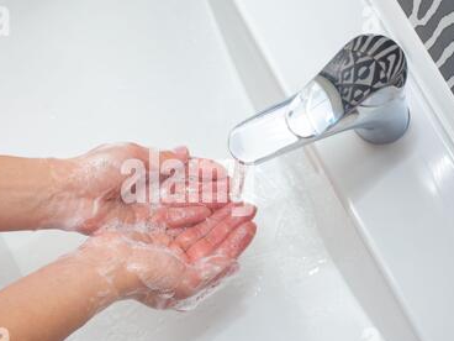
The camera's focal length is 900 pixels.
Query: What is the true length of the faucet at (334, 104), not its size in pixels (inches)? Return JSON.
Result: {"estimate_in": 6}
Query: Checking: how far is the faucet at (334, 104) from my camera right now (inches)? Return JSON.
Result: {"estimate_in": 29}
